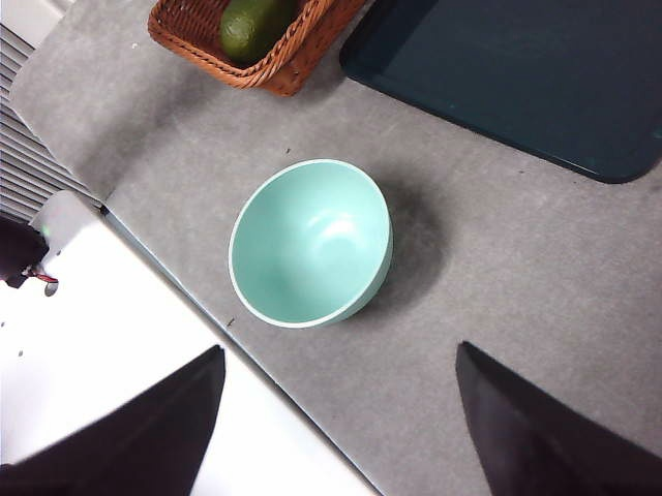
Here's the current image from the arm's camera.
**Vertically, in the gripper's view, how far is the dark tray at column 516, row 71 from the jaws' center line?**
up 2.7 in

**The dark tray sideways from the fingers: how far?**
right 5.2 in

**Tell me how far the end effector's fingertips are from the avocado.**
~15.0 in

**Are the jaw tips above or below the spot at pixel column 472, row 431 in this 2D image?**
above

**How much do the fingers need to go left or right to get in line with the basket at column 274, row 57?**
left 2.0 in

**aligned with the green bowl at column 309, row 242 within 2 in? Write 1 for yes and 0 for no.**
0

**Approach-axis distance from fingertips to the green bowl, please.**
~9.4 in

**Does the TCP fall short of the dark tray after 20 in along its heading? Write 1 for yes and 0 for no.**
0

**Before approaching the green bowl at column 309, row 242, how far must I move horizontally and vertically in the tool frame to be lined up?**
left 0.9 in, then down 2.3 in

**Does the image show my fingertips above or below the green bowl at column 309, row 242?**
below

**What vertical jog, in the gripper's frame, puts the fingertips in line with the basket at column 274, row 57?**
up 3.1 in

